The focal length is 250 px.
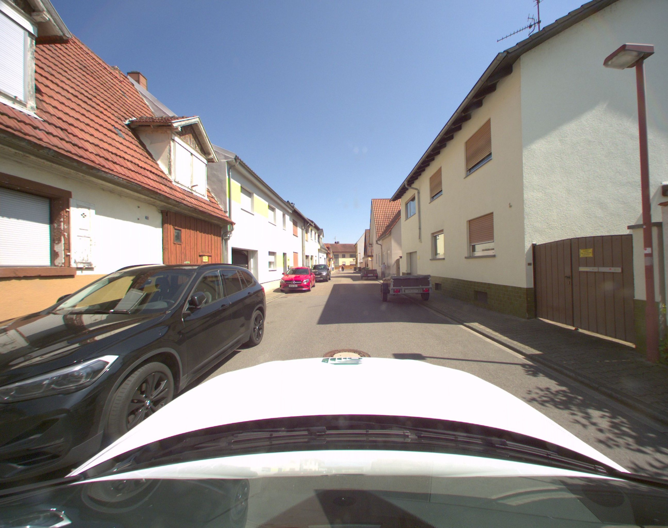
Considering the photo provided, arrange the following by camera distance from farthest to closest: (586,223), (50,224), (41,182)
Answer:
(586,223)
(50,224)
(41,182)

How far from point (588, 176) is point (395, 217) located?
18.7 m

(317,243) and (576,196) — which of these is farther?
(317,243)

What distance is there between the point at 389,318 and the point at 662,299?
4.77 meters

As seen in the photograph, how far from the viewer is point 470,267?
869 cm

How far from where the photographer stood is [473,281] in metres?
8.39

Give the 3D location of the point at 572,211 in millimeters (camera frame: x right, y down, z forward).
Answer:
(5668, -1219, 6070)

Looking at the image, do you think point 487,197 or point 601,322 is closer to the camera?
point 601,322

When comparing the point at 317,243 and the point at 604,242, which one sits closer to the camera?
the point at 604,242

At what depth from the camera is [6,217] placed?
12.2 ft

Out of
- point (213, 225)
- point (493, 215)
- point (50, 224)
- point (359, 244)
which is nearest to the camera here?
point (50, 224)

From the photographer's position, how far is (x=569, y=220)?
607cm

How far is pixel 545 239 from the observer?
19.9 ft

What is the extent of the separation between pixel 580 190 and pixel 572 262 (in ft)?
7.63

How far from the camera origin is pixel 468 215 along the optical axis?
8.72m

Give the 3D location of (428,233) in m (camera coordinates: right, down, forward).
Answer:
(4.58, -1.44, 12.76)

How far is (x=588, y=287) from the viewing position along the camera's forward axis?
4721 millimetres

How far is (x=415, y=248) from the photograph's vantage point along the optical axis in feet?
49.2

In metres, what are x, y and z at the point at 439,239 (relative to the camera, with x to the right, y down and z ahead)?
(4.93, -1.13, 12.25)

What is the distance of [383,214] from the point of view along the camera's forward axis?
29.8 m

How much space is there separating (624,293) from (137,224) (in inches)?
385

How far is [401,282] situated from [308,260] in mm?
21258

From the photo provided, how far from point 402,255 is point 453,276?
8510 millimetres
